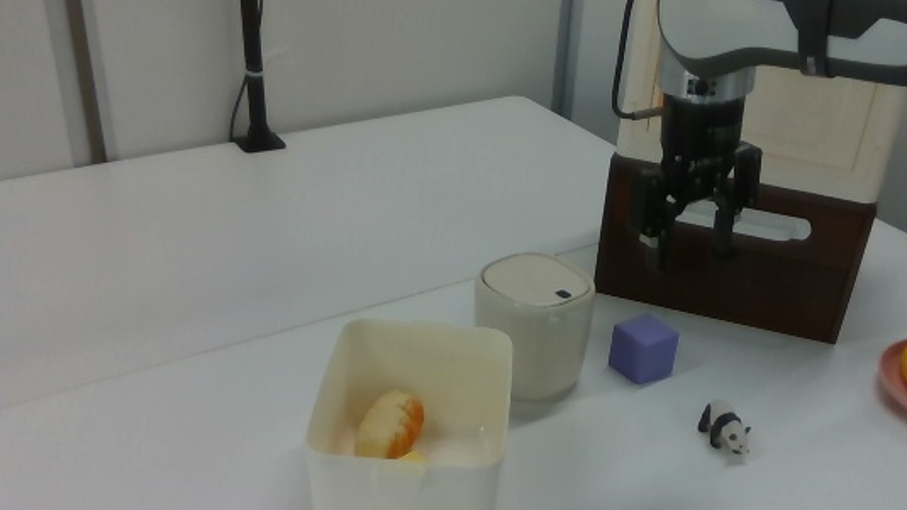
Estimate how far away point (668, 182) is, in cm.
95.7
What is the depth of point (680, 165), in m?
0.951
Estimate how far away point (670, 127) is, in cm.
93.7
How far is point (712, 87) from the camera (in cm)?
89.3
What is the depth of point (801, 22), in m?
0.703
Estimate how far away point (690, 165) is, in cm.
95.8
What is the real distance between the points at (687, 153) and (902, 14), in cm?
29.8
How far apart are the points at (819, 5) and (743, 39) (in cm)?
6.3
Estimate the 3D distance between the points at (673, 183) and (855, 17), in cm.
30.0
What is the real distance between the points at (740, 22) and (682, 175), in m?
0.237
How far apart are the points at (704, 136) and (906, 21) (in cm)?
28.1
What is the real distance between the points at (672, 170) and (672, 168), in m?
0.002
